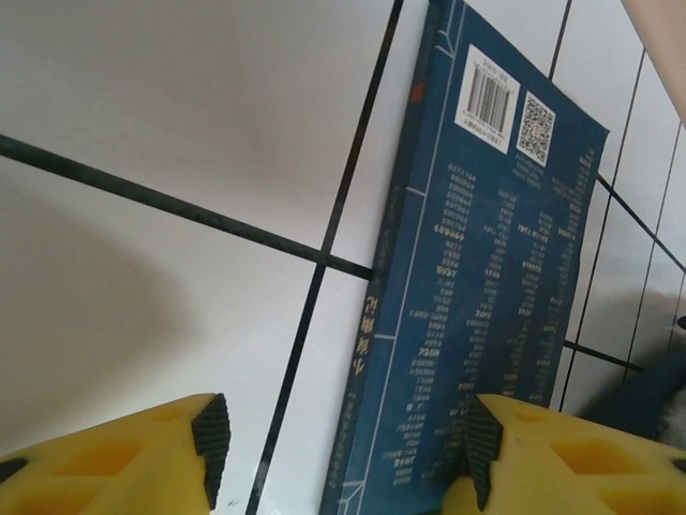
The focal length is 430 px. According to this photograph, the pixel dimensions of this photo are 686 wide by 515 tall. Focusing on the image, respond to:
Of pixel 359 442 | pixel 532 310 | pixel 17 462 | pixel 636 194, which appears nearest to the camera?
pixel 17 462

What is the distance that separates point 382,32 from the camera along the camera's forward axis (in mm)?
136

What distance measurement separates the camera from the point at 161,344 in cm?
10.4

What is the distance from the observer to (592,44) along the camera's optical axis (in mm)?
226

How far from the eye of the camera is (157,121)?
0.098 metres

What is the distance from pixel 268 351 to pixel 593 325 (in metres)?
0.233

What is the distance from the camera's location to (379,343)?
139mm

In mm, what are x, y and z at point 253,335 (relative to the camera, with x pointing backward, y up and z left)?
(-119, -21, 25)

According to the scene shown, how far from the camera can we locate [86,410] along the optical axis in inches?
3.75

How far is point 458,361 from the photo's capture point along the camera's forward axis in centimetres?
16.5

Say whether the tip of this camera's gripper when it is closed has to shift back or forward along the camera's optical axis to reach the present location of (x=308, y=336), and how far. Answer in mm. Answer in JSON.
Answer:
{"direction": "forward", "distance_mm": 38}

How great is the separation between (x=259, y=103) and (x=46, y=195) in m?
0.055

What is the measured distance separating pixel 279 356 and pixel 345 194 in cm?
5.4

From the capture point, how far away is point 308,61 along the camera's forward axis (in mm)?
121

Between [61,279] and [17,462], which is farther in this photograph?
[61,279]

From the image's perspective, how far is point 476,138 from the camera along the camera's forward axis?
15.8 cm

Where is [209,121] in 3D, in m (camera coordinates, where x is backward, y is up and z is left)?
(-0.105, 0.034, 0.033)

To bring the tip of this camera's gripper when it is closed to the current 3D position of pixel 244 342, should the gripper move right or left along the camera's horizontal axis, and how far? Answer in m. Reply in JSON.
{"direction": "left", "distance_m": 0.028}

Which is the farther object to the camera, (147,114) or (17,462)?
(147,114)

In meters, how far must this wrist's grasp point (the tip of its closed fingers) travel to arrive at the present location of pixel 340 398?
0.050

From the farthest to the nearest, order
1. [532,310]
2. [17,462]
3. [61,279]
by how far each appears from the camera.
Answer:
[532,310] > [61,279] > [17,462]

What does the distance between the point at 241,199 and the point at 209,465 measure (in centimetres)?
6.4

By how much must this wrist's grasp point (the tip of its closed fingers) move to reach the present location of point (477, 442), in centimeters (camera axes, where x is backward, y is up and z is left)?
(0.5, -0.4, -2.7)

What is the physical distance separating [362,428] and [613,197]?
23.0 cm

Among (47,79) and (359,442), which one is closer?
(47,79)

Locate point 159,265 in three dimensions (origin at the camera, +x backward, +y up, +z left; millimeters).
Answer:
(-102, -1, 44)

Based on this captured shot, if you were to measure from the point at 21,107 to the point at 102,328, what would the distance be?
48mm
